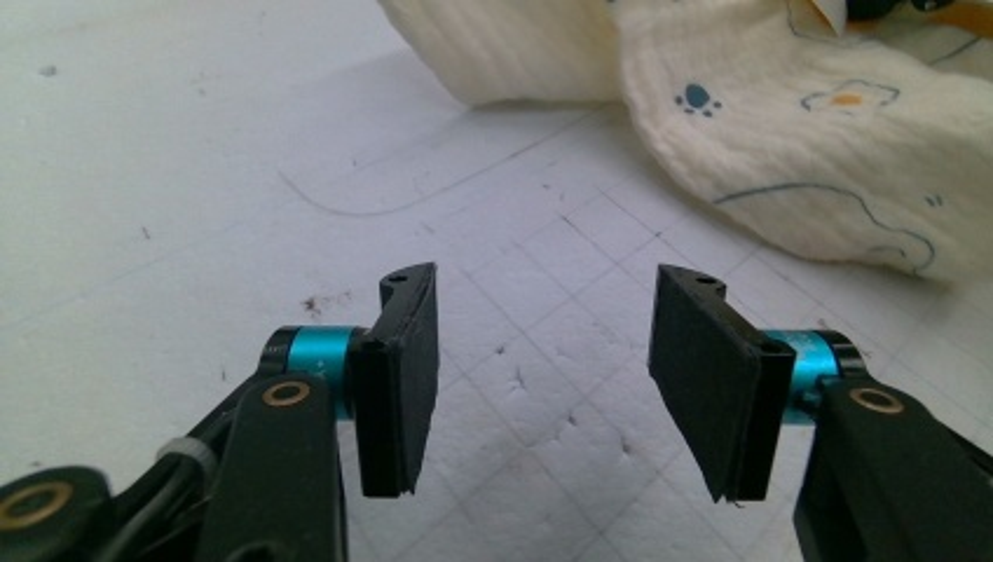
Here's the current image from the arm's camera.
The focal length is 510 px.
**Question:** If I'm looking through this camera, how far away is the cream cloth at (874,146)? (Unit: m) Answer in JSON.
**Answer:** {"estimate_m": 0.146}

